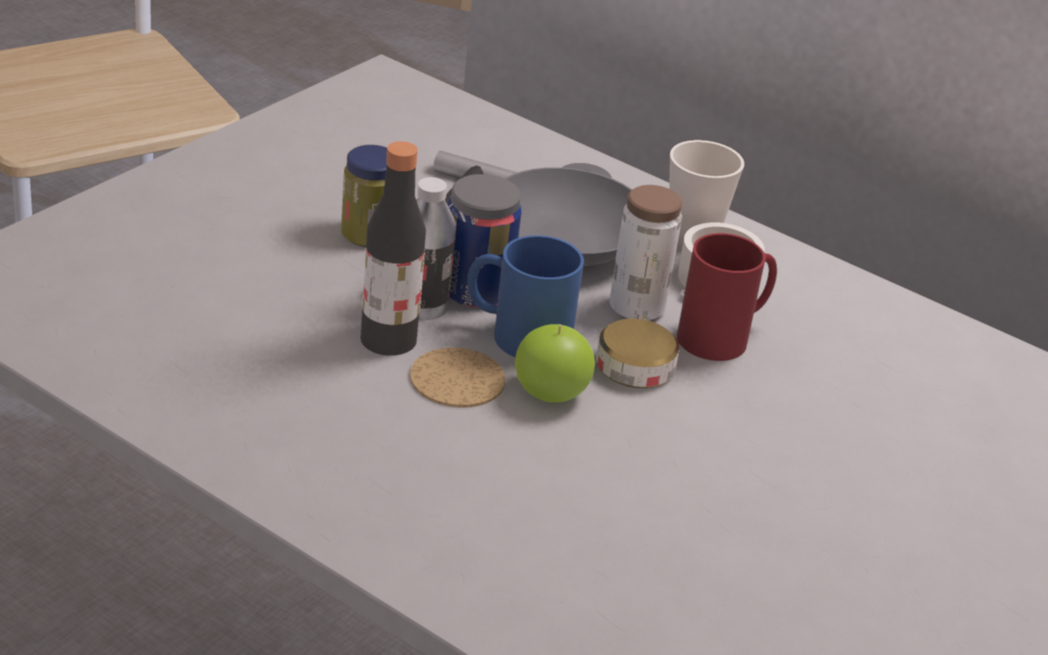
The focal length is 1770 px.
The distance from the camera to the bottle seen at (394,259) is one hundred seventy-nine centimetres.
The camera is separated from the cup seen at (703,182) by two hundred three centimetres.
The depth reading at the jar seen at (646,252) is one hundred ninety centimetres.
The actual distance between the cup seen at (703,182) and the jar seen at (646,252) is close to seventeen centimetres.
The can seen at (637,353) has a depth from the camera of one hundred eighty-four centimetres.
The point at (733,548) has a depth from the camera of one hundred sixty-six centimetres.
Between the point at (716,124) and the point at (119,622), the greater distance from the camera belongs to the point at (119,622).
